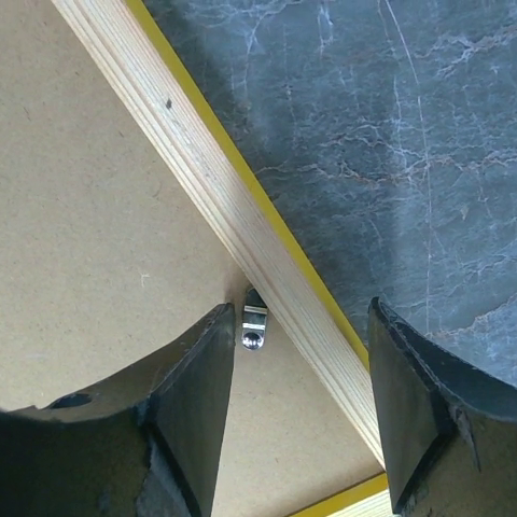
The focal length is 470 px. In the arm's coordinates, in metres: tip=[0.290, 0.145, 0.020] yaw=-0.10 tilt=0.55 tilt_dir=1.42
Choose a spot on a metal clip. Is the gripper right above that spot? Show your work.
Metal clip: at (253, 323)
Spot straight below the gripper: (300, 312)
Error right in the image: about -0.016 m
Error up in the image: about -0.006 m
Image right, in the arm's axes = (cos(yaw), sin(yaw)) = (cos(-0.10), sin(-0.10)) = (0.995, -0.100)
Image up, in the arm's axes = (-sin(yaw), cos(yaw)) = (0.100, 0.995)
Move = error right * image right + error up * image up = -0.016 * (0.995, -0.100) + (-0.006) * (0.100, 0.995) = (-0.017, -0.004) m
Target = tip + move = (0.290, 0.145) + (-0.017, -0.004) = (0.273, 0.141) m
Length of the move = sqrt((-0.017)^2 + (-0.004)^2) = 0.017 m
Lined up (within 0.02 m)? 0.017 < 0.02, so yes
